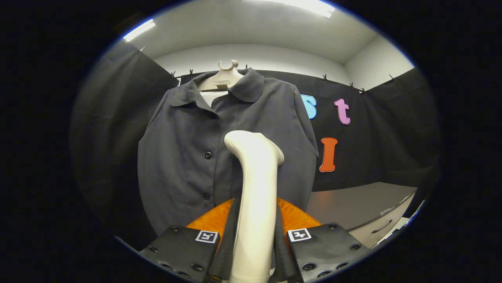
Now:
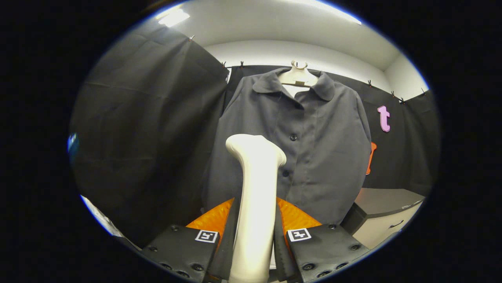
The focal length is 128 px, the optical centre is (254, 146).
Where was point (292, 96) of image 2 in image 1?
[208, 104]
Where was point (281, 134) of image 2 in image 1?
[195, 152]
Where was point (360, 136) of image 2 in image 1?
[298, 141]
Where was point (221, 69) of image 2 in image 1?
[170, 80]
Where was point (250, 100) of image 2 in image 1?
[168, 116]
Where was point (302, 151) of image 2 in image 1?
[219, 170]
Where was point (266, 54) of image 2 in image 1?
[216, 60]
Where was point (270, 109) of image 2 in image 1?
[183, 125]
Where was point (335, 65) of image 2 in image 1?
[288, 64]
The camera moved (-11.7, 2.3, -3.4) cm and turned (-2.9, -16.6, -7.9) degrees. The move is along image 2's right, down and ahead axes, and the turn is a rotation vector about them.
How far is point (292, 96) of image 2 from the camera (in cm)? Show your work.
Match in image 1: (208, 104)
Lens distortion: too large to triangulate
Depth by eye ≈ 32.9 cm
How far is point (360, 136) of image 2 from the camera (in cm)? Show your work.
Match in image 1: (298, 141)
Lens distortion: too large to triangulate
Depth by eye ≈ 26.2 cm
